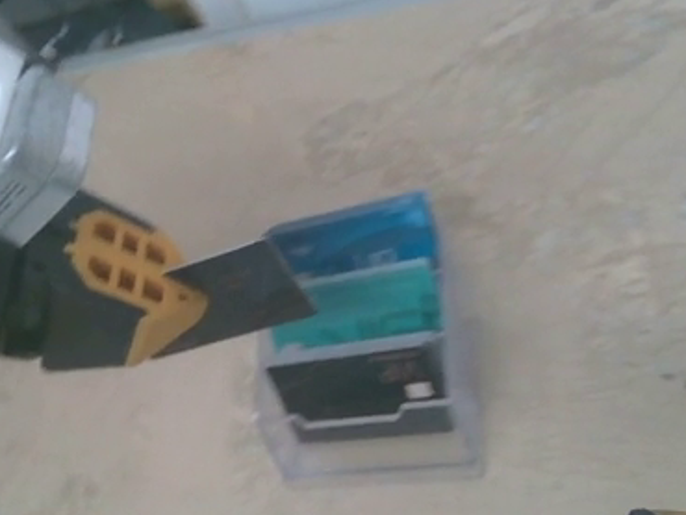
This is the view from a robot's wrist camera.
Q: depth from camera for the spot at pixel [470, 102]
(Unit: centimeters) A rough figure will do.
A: 53 cm
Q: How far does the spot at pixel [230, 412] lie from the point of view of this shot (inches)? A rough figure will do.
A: 17 in
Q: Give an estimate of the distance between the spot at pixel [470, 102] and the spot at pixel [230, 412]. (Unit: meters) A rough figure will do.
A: 0.27 m
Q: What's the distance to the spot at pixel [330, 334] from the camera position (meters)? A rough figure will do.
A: 0.38 m
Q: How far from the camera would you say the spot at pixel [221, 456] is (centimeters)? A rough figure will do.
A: 42 cm
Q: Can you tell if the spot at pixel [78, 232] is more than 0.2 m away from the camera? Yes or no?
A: yes
